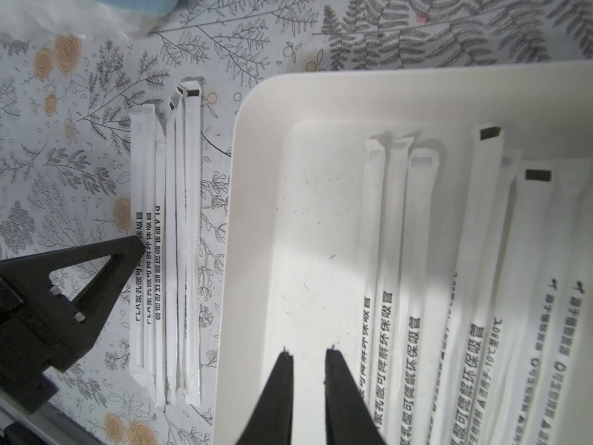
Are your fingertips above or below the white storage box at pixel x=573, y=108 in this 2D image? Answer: below
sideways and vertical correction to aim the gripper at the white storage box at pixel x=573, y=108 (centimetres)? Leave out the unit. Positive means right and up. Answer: [10.8, 8.1]
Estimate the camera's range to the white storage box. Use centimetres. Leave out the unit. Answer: 10.2
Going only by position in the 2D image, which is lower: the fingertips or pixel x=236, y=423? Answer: pixel x=236, y=423
